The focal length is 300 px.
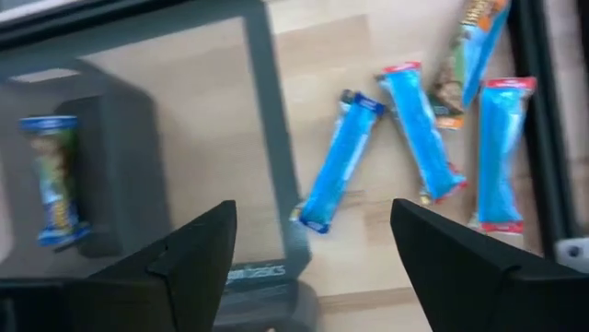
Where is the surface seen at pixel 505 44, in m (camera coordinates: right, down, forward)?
(0.187, -0.104, 0.262)

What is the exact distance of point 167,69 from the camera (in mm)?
309

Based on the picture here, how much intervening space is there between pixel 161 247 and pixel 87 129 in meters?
0.323

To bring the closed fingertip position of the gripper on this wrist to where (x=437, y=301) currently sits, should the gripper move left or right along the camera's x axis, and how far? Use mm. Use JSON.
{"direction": "right", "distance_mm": 29}

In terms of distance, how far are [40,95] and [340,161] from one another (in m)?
0.301

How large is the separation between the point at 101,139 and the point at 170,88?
96 millimetres

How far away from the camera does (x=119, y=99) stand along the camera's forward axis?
0.316 metres

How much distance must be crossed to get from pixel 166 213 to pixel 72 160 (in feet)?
0.382

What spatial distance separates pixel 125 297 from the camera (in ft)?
0.145

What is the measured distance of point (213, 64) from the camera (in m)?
0.302

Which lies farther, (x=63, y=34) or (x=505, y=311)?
(x=63, y=34)

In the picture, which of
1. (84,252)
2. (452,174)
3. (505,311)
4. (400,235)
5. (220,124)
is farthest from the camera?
(84,252)

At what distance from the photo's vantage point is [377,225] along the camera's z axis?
288 millimetres

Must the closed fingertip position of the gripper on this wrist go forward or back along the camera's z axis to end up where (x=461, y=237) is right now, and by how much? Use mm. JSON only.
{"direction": "back", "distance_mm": 32}

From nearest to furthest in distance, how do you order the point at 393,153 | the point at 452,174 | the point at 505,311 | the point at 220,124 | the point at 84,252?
1. the point at 505,311
2. the point at 452,174
3. the point at 393,153
4. the point at 220,124
5. the point at 84,252

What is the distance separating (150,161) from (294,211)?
0.163 metres

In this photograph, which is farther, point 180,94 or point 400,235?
point 180,94

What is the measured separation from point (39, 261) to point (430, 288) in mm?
366

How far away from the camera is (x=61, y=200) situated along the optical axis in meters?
0.301

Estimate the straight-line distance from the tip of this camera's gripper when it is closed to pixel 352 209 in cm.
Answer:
18.9

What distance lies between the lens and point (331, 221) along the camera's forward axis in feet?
0.966

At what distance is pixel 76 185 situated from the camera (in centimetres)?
32.7

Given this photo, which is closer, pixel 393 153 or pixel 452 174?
pixel 452 174

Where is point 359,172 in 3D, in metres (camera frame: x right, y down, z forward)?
(0.063, 0.009, 0.287)

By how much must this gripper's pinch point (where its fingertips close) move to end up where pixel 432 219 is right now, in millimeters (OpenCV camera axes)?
(31, -2, -20)

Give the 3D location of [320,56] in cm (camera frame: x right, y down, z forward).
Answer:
(2.6, -10.2, 28.6)

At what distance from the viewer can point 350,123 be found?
10.62 inches
